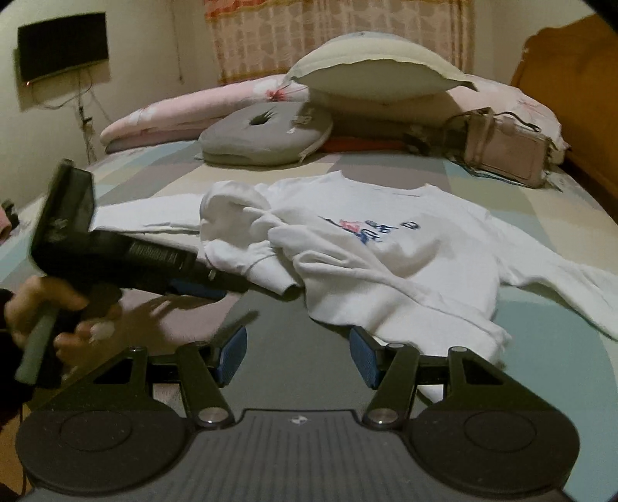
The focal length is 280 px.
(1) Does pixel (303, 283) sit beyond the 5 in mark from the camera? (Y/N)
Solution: Y
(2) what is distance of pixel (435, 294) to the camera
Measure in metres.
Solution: Maybe 0.240 m.
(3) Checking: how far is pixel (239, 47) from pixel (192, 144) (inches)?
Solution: Roughly 75.9 in.
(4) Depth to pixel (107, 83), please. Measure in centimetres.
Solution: That's 143.7 cm.
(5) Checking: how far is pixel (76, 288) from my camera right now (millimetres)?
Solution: It's about 170 mm away.
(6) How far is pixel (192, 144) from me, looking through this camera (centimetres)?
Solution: 90.4 cm.
